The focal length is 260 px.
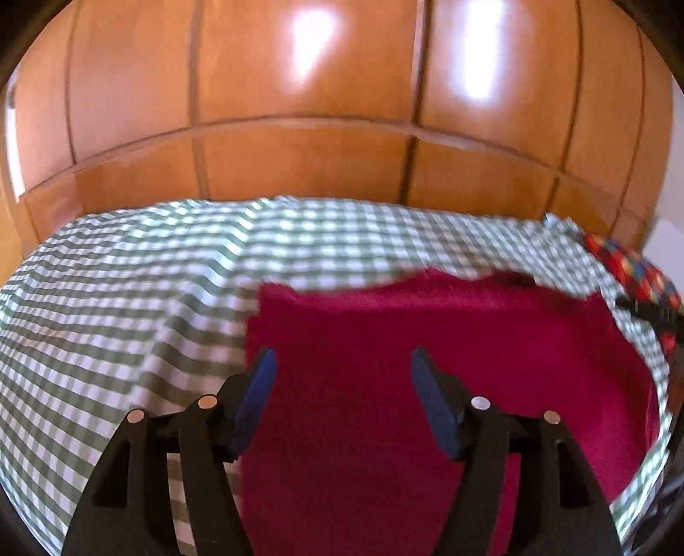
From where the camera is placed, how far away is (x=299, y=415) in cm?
15.0

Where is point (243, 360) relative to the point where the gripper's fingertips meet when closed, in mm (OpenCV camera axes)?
(-79, 25, 64)

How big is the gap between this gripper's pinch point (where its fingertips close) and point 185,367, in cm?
14.1

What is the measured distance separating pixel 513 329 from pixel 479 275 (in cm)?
11.5

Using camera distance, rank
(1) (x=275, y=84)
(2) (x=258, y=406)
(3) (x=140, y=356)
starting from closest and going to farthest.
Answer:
1. (2) (x=258, y=406)
2. (3) (x=140, y=356)
3. (1) (x=275, y=84)

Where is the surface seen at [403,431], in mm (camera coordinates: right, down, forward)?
(39, 91, 143)

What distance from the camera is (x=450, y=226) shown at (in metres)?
0.394

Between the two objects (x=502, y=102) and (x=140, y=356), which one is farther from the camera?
(x=502, y=102)

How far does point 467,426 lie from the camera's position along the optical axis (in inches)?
2.62

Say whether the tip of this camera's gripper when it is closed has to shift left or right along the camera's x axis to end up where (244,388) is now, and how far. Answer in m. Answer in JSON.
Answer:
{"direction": "left", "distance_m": 0.033}

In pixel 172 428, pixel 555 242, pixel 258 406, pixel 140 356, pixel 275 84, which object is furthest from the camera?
pixel 555 242

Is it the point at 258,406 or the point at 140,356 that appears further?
the point at 140,356

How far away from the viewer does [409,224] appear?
0.378 m

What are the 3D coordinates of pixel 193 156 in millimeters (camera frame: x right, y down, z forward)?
(-285, -248, 401)

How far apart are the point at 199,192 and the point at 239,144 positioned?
5.17 inches

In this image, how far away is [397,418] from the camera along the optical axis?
0.150m

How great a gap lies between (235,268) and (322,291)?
10.6cm

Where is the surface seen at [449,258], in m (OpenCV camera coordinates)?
(0.141, -0.037, 0.322)

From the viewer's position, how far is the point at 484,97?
1.120 feet

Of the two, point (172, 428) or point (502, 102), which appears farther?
point (502, 102)

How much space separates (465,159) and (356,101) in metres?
0.236

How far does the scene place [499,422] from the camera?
0.062m

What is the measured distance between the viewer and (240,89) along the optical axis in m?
0.332

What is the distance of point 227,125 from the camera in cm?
37.3

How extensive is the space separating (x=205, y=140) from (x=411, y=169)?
1.292ft

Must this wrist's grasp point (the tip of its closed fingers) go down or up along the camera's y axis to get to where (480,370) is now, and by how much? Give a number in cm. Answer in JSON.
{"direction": "down", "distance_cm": 3.0}

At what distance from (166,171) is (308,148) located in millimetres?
297
